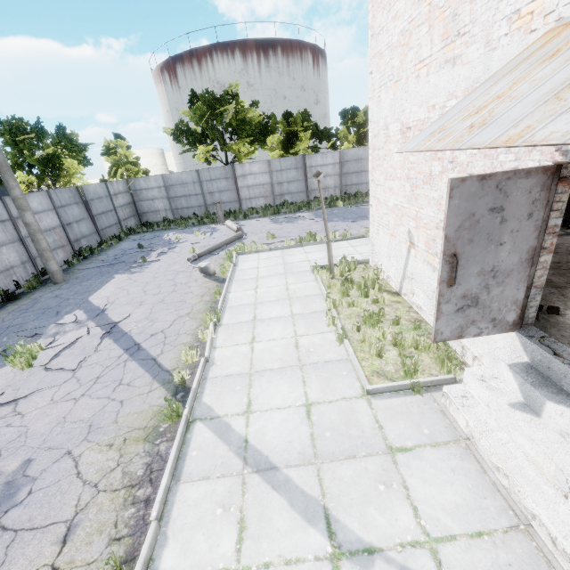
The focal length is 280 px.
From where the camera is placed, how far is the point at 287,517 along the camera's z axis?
3.32m

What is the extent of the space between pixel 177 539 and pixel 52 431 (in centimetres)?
329

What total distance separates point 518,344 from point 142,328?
8183 mm

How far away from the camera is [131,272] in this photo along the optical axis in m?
12.7

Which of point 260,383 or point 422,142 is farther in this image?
point 260,383

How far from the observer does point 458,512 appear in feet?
10.4

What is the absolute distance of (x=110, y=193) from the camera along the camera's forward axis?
2047cm

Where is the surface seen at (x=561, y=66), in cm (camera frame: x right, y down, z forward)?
(201, -159, 207)

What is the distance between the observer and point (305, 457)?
13.0 feet

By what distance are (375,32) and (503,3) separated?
4.60 meters

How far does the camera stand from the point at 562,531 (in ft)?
8.79

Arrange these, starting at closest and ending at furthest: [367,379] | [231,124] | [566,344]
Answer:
1. [566,344]
2. [367,379]
3. [231,124]

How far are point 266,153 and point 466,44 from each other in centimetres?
8287

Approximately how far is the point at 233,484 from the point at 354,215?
1606 cm

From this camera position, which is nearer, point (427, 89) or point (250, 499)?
point (250, 499)

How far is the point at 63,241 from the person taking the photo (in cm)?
1530

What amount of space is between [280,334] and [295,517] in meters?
3.79

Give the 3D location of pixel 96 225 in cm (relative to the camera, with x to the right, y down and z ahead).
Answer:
(-1214, -382, 1838)

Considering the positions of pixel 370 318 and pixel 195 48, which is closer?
pixel 370 318

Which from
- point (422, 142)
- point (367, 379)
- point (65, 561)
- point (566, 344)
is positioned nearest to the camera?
point (422, 142)

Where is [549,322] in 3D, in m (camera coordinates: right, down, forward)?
(3.76, 0.54, 4.06)

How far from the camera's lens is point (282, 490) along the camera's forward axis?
11.8 ft

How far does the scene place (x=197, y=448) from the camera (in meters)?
4.29
